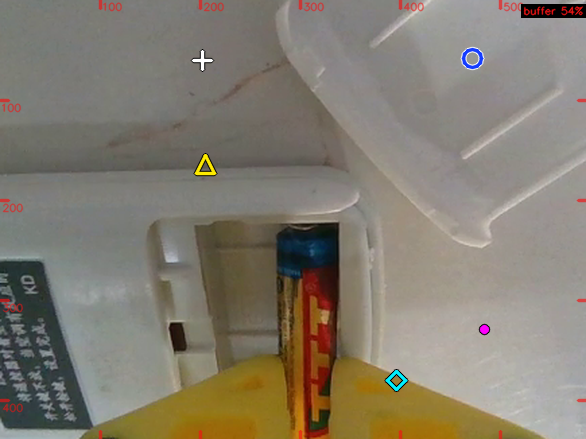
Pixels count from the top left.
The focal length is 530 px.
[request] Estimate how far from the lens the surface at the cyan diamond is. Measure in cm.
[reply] Around 8.0 centimeters
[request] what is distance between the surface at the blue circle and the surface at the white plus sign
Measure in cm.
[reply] Around 4.0 centimeters
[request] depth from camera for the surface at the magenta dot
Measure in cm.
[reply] Around 10.4 centimeters
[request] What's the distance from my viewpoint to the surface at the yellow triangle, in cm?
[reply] Around 8.8 centimeters
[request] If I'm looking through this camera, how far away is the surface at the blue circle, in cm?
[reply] Around 7.5 centimeters
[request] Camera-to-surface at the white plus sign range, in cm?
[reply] Around 7.8 centimeters
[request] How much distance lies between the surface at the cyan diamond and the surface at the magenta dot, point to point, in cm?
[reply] Around 3.2 centimeters
